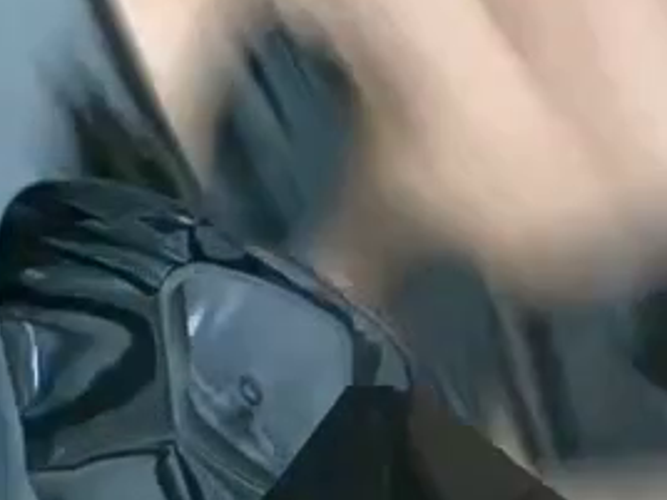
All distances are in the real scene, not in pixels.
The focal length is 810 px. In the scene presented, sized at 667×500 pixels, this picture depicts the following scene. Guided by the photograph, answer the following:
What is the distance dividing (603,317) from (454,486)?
0.15 meters

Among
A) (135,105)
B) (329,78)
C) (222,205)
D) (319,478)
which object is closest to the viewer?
(319,478)

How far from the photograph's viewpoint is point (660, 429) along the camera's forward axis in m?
0.20

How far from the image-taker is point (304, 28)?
1.006 feet

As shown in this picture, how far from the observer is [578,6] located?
231 mm

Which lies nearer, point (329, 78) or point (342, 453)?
point (342, 453)

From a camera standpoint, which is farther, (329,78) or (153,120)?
(153,120)

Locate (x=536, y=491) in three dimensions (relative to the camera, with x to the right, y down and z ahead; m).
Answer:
(0.019, 0.022, 0.074)

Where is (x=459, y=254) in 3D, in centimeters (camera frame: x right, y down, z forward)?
(4.0, 0.2, 26.0)

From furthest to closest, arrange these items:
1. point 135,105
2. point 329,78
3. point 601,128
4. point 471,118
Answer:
point 135,105 > point 329,78 > point 471,118 > point 601,128

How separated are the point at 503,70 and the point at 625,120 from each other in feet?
0.14

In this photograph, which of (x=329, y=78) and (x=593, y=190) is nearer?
(x=593, y=190)

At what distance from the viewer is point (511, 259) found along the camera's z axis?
0.25 m

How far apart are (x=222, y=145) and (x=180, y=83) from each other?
0.136 ft

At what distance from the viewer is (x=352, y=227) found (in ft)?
0.96

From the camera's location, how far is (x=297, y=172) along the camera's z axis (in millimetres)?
308

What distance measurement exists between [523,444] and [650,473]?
4.1 cm

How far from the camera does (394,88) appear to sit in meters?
0.28

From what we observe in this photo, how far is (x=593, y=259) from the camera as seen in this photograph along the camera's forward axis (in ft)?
0.75

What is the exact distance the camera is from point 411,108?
10.74 inches

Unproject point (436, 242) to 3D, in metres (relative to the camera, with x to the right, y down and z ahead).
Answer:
(0.034, -0.002, 0.267)

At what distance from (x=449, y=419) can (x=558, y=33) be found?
0.17 m

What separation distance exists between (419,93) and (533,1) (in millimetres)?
47
